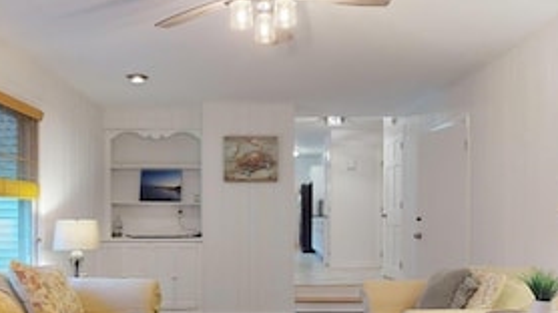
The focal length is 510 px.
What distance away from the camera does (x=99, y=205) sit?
5.58 meters

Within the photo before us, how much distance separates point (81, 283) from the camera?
336 cm

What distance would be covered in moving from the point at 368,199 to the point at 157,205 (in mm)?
3861

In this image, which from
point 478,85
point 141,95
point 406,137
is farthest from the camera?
point 406,137

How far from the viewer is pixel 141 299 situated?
10.8 ft

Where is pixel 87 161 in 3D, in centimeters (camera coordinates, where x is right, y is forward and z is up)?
(-200, 524, -7)

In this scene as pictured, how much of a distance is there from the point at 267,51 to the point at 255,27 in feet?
4.77

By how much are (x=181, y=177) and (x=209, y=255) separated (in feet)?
3.31

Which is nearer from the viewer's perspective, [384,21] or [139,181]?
[384,21]

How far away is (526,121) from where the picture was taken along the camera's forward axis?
3470mm

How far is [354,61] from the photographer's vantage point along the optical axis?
4.00m

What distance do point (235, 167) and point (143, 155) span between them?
3.91ft

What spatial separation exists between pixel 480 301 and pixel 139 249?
377cm

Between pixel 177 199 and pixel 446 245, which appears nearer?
pixel 446 245

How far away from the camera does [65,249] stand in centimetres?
409

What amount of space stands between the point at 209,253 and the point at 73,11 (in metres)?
3.14

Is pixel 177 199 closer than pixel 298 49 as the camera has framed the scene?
No

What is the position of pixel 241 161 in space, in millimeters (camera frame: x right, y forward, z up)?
(-412, 5535, -81)

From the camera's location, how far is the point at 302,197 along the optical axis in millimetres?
11950

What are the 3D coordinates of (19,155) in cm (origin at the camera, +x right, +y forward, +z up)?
(-199, 384, -1)

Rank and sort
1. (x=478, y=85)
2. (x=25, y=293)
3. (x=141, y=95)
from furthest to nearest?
(x=141, y=95), (x=478, y=85), (x=25, y=293)

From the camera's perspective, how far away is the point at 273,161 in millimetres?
5544

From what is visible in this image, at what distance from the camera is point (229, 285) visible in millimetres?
5422
